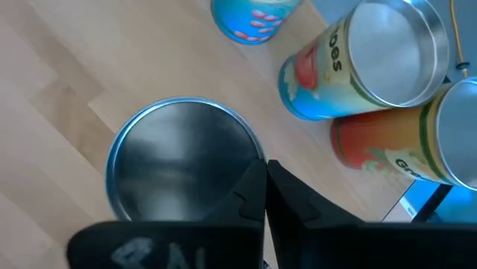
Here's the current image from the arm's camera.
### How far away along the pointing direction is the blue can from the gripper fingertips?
Approx. 0.102 m.

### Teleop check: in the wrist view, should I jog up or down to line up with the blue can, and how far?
Up: 0.072 m.

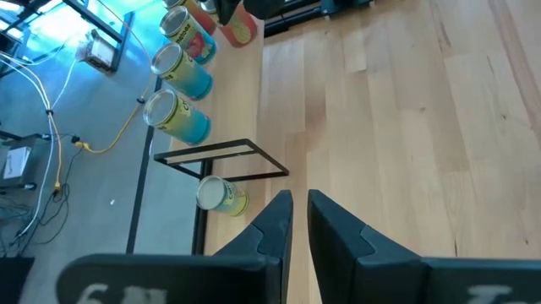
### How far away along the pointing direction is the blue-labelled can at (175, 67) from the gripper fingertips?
Approx. 0.406 m.

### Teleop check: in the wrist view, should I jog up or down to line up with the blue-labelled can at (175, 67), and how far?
Up: 0.037 m.

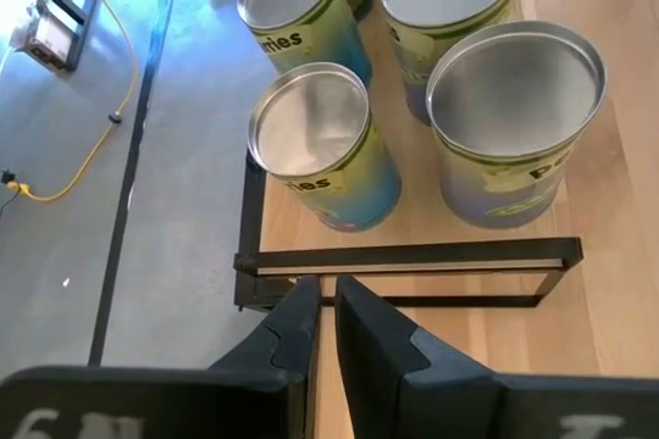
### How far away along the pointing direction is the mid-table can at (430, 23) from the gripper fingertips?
Approx. 0.123 m.

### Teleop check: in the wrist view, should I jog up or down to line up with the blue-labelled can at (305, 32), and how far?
Up: 0.084 m.

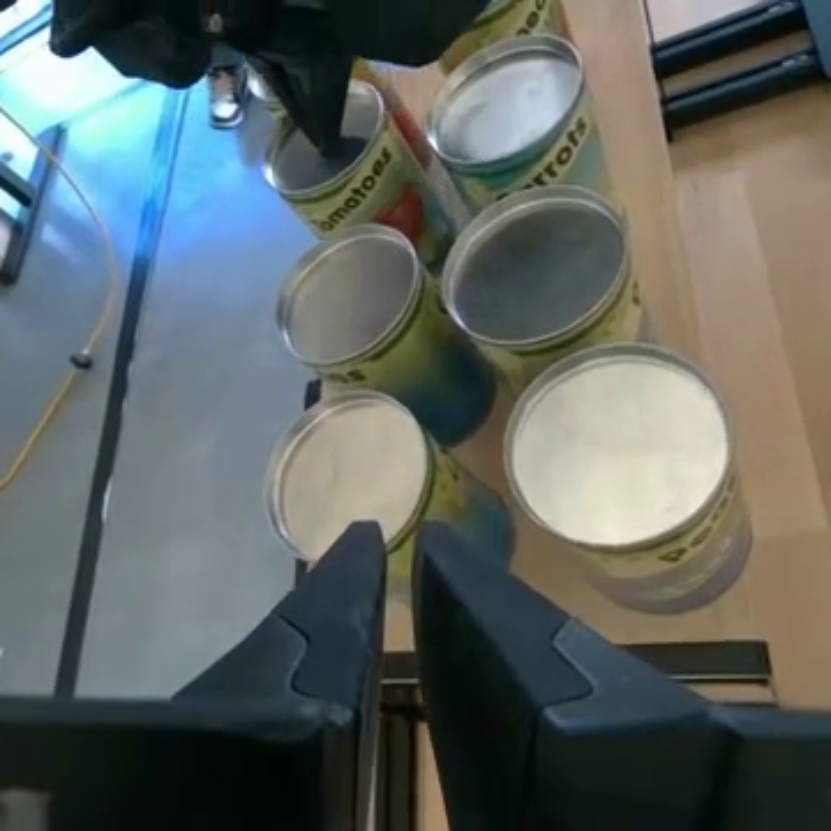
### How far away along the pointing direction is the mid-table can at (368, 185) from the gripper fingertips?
Approx. 0.278 m.

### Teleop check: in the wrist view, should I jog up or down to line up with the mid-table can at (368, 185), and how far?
Up: 0.040 m.

